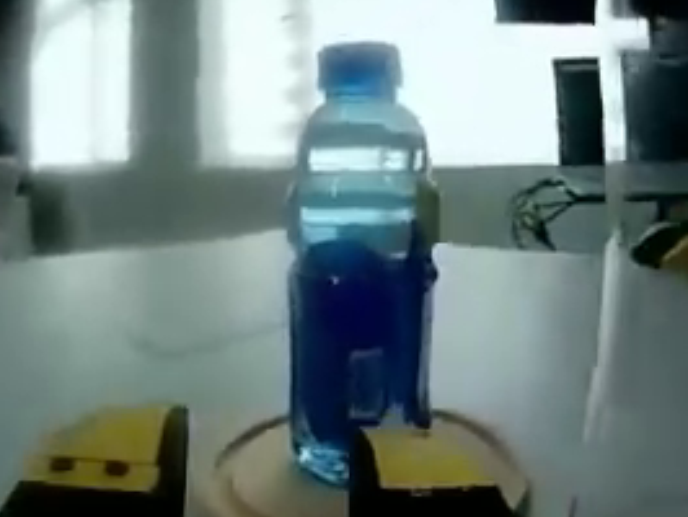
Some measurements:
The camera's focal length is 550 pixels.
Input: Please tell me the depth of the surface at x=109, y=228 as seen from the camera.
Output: Estimated at 3.00 m.
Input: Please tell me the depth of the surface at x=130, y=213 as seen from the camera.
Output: Estimated at 2.83 m.
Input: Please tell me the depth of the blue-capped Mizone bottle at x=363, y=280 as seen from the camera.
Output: Estimated at 0.23 m.
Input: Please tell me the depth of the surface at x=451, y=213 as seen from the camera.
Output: Estimated at 1.65 m.
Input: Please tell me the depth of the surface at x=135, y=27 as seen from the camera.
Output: Estimated at 2.59 m.
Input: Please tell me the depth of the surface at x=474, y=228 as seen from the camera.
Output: Estimated at 1.62 m.
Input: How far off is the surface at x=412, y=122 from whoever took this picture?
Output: Somewhere near 0.24 m.
